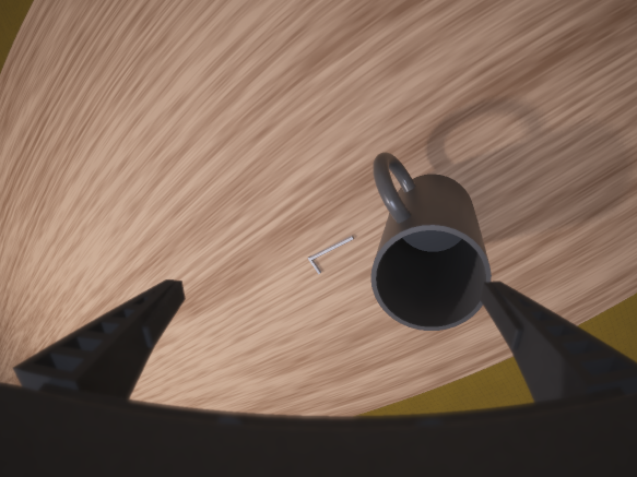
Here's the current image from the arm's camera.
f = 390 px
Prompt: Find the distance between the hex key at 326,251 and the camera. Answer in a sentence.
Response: Looking through the camera, the hex key at 326,251 is about 34.4 cm away.

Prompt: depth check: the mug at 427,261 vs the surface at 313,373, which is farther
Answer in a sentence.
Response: Of the two, the mug at 427,261 and the surface at 313,373, the farther is the surface at 313,373.

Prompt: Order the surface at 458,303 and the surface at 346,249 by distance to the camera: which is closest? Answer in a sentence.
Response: In the comparison between the surface at 458,303 and the surface at 346,249, the closer to the camera is the surface at 458,303.

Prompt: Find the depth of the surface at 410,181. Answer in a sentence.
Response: From the lens, the surface at 410,181 is about 27.2 cm away.

